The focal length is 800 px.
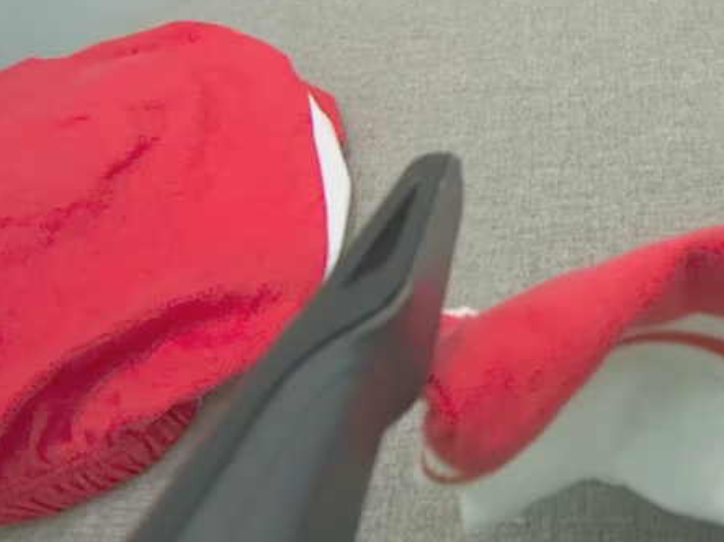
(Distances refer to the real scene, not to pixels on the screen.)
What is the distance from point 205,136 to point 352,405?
0.212 meters

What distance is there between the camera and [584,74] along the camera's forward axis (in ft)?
0.957

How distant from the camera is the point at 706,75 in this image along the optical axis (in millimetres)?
270

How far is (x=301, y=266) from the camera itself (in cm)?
24.2

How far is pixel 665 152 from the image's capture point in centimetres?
25.0

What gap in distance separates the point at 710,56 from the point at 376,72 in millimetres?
136

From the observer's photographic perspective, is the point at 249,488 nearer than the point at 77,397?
Yes

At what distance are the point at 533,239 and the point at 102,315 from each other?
0.116 meters

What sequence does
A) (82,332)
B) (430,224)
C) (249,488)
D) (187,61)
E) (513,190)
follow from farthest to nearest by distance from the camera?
(187,61) → (513,190) → (82,332) → (430,224) → (249,488)

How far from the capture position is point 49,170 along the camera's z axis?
264mm

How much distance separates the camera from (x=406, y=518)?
0.203m

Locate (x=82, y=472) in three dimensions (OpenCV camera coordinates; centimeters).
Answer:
(-6.5, 4.7, 22.7)

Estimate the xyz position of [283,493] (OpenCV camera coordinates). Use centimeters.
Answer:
(-0.6, 1.7, 7.1)

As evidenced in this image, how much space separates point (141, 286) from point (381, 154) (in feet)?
0.314

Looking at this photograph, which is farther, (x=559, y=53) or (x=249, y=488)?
(x=559, y=53)

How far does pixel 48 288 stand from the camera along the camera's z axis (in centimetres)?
24.1

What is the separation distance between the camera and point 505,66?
1.015 feet

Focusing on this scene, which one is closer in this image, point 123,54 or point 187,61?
point 187,61

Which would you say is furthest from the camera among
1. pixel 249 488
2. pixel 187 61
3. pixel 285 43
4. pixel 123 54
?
pixel 285 43

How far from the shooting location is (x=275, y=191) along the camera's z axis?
264 mm

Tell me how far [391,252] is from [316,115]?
20.3 centimetres

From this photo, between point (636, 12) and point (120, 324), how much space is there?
9.00 inches

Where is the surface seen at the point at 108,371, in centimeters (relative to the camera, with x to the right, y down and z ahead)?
(-5.9, 2.3, 22.4)
